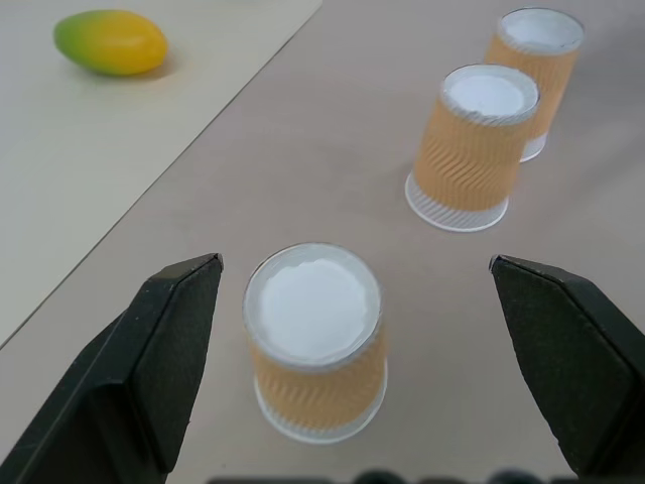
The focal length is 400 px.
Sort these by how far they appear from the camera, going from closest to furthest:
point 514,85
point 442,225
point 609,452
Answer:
point 609,452
point 514,85
point 442,225

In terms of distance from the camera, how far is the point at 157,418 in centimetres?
6.5

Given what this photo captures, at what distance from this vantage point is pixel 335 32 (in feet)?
1.35

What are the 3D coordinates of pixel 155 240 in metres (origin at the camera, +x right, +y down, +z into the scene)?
(-0.113, -0.002, 0.269)

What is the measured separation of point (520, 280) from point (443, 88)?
161mm

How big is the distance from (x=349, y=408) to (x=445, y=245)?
12.8 centimetres

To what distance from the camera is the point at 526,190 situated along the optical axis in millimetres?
279

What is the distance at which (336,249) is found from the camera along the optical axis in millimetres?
154

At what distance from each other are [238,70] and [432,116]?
22.8cm

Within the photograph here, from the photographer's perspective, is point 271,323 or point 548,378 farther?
point 271,323

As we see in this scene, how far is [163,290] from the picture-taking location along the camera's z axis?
0.07 m

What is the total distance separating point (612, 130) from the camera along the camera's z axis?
309 mm

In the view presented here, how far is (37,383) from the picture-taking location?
216 millimetres

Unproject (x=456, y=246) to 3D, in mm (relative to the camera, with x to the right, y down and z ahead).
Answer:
(85, 2, 255)

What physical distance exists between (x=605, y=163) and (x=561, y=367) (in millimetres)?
281

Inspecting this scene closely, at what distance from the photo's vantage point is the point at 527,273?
0.09 meters

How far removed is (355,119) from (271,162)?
81 millimetres

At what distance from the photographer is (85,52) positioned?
1.146 ft

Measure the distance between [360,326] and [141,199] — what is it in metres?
0.22

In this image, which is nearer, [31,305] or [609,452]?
[609,452]

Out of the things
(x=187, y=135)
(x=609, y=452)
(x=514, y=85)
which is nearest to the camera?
(x=609, y=452)

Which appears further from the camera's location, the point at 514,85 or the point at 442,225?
the point at 442,225

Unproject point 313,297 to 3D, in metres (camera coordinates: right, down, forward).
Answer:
(-0.003, 0.020, 0.143)
